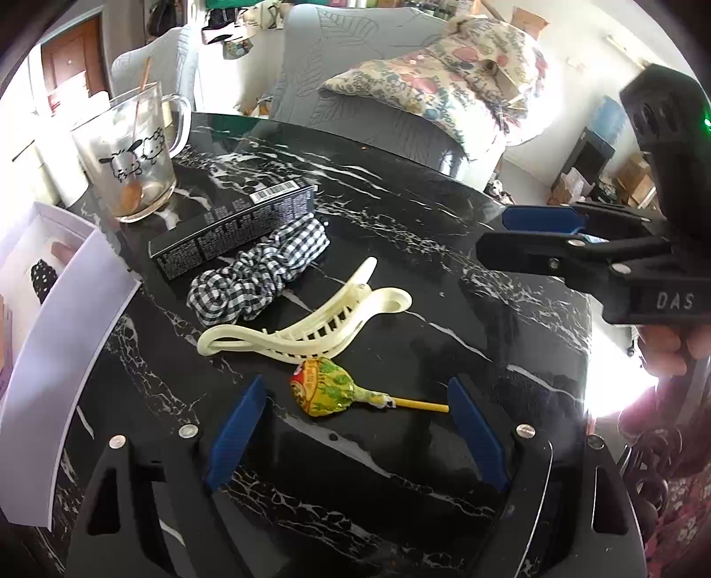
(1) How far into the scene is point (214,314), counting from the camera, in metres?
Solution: Around 0.116 metres.
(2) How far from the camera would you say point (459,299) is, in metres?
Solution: Around 0.168 metres.
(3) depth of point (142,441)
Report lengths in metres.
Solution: Around 0.098 metres.
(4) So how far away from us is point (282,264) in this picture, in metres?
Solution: Around 0.146 metres.
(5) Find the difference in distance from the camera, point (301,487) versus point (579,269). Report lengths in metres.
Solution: Around 0.025 metres.
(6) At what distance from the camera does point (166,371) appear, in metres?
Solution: Around 0.122 metres.
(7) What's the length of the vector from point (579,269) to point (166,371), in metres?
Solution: Around 0.201 metres.
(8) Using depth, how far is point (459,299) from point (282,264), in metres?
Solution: Around 0.112 metres.
